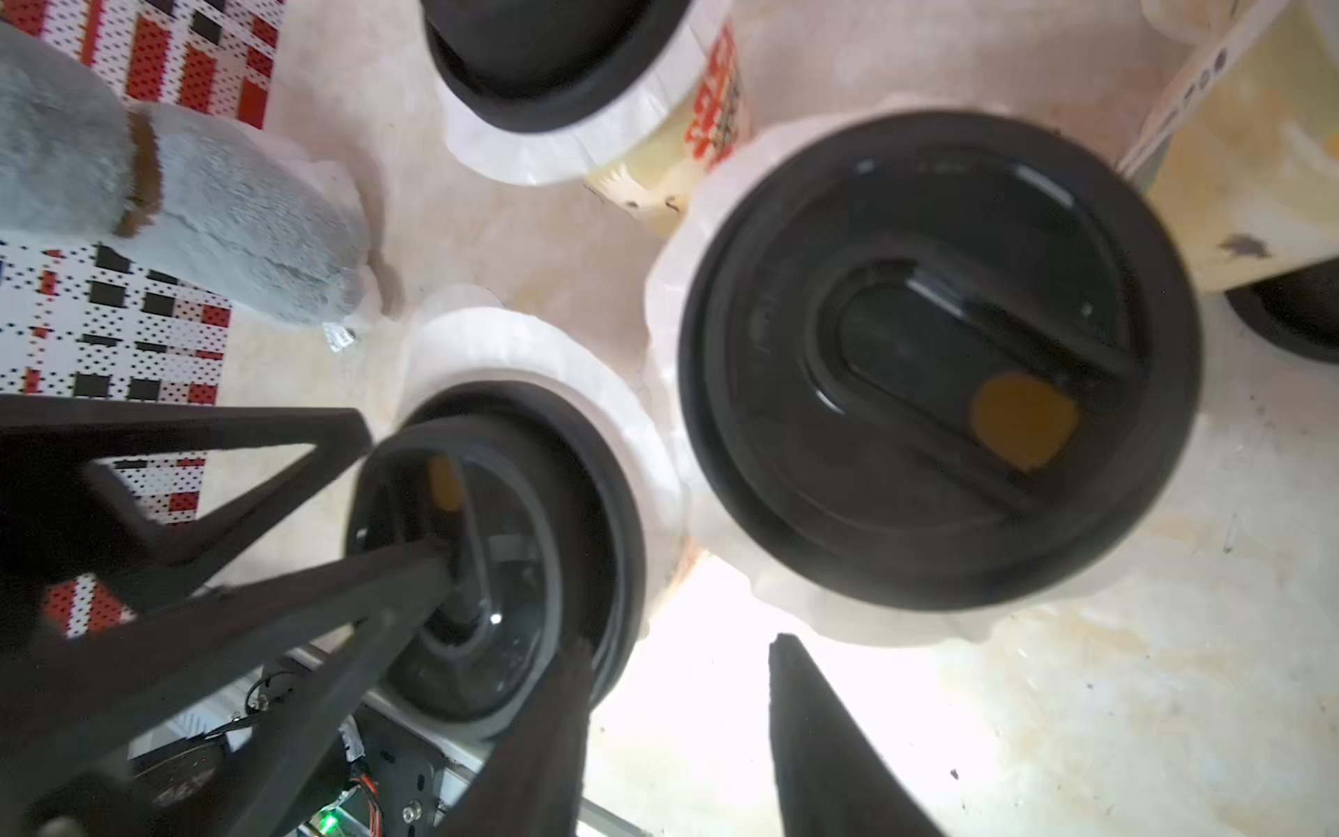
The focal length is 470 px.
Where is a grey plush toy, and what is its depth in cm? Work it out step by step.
Location: (164, 181)
Opposite edges: (147, 264), (209, 116)
Size in pixels = sqrt((209 - 147)^2 + (264 - 116)^2) = 160 px
Physical size ≈ 10.3 cm
Distance from the camera = focal length * physical size / size in pixels = 470 * 10.3 / 160 = 30.3 cm
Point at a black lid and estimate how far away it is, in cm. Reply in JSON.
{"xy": [941, 341], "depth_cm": 8.2}
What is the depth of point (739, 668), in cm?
27.6
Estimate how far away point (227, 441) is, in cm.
14.0
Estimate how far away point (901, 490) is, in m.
0.08
